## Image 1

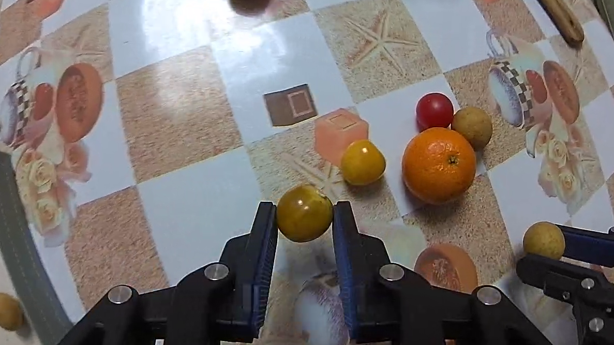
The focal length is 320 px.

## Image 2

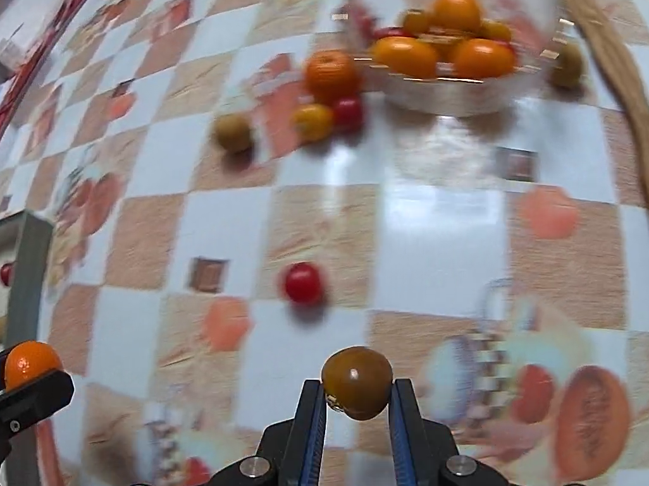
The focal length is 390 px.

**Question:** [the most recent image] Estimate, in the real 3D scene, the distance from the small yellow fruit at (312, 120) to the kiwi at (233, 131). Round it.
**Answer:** 5cm

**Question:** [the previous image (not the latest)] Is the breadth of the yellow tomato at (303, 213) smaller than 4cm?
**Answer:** yes

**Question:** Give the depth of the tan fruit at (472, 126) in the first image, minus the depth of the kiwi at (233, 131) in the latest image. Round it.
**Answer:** -5cm

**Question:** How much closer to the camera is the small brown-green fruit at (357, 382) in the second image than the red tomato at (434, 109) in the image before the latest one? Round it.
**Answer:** 5cm

